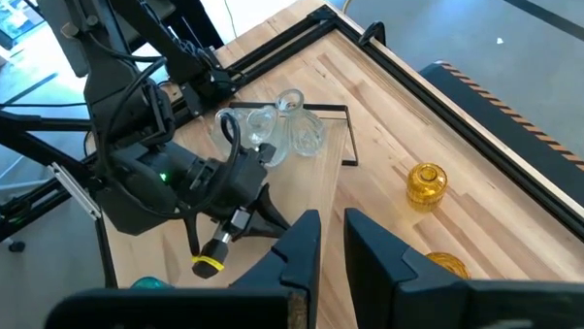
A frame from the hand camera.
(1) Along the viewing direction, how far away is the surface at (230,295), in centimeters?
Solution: 3.5 centimeters
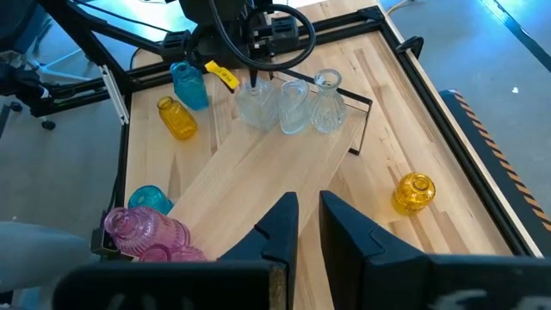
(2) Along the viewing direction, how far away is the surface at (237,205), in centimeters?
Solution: 43.7 centimeters
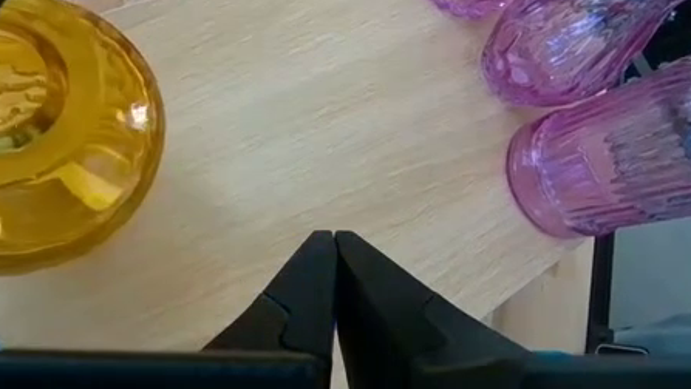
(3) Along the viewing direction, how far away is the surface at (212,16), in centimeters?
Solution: 21.7 centimeters
